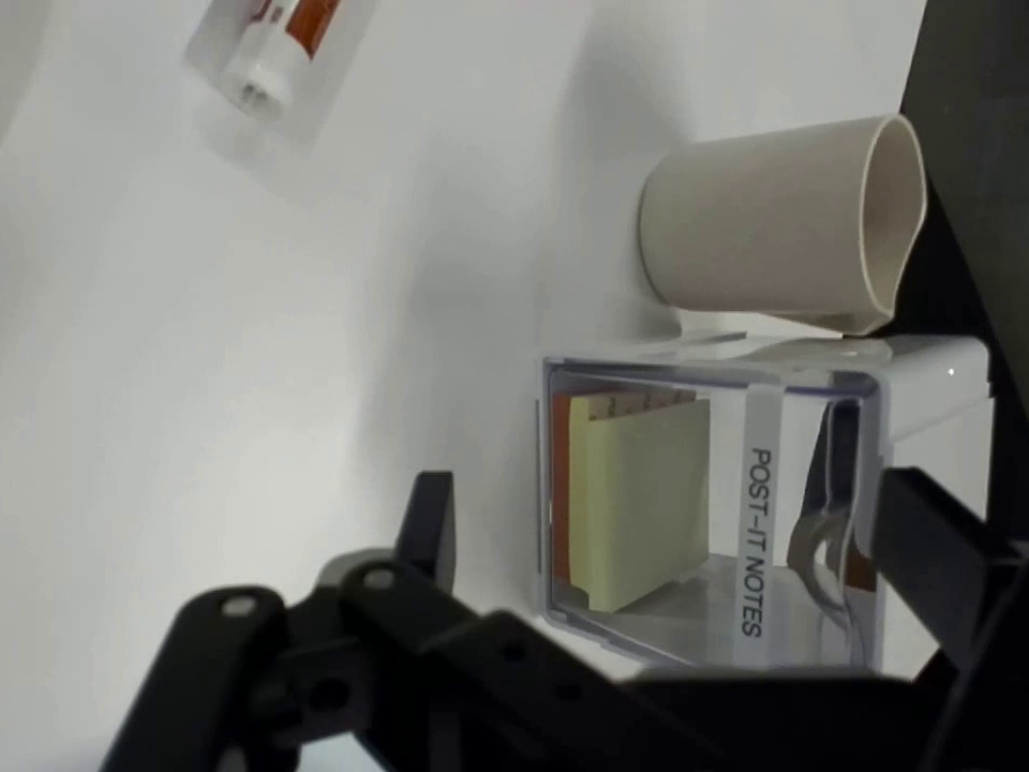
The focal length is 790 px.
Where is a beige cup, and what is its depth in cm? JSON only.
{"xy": [786, 210], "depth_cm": 31.0}
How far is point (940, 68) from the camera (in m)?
2.873
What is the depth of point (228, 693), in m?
0.091
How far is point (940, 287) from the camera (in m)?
3.079
